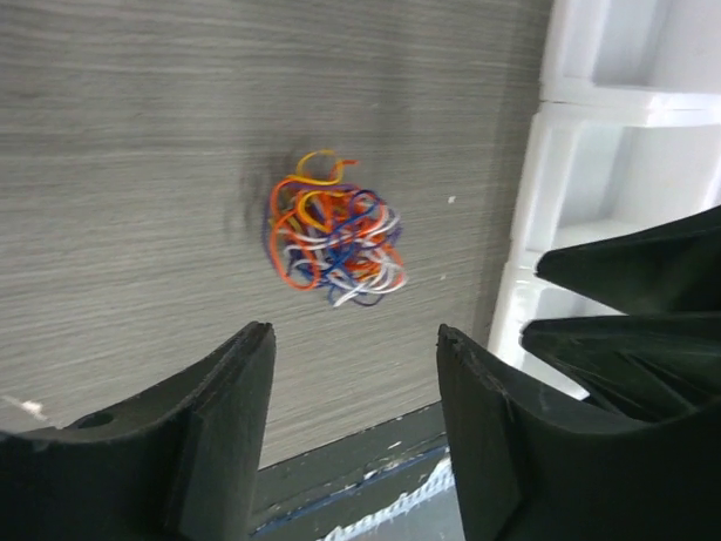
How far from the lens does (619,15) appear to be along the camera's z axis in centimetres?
35.2

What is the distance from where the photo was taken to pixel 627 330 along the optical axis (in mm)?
165

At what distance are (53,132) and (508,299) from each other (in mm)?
311

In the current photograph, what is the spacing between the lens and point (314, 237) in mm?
236

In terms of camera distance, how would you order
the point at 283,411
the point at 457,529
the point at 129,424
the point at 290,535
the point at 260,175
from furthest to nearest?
1. the point at 457,529
2. the point at 290,535
3. the point at 283,411
4. the point at 260,175
5. the point at 129,424

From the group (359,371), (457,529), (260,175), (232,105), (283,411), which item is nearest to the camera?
(232,105)

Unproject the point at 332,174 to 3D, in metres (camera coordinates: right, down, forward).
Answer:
(-0.016, -0.056, 0.270)

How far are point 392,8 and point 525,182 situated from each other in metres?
0.152

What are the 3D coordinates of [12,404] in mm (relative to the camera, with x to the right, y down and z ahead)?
(-169, 65, 222)

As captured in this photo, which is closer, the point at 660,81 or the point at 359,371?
the point at 359,371

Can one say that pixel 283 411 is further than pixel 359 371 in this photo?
No

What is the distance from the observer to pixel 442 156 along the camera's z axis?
12.26 inches

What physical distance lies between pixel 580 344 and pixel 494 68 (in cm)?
21.0

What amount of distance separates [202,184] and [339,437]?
22.7 cm

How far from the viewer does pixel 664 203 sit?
0.407 metres

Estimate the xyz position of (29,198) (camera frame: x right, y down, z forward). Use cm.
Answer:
(-14.1, -3.0, 19.5)

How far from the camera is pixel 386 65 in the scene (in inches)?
10.34

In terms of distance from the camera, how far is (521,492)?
70 millimetres

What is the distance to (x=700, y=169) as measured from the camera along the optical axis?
1.242ft

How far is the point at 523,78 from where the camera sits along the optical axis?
324 millimetres

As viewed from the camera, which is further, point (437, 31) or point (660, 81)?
point (660, 81)

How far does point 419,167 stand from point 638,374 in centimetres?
18.3

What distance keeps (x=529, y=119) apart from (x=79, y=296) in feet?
1.033
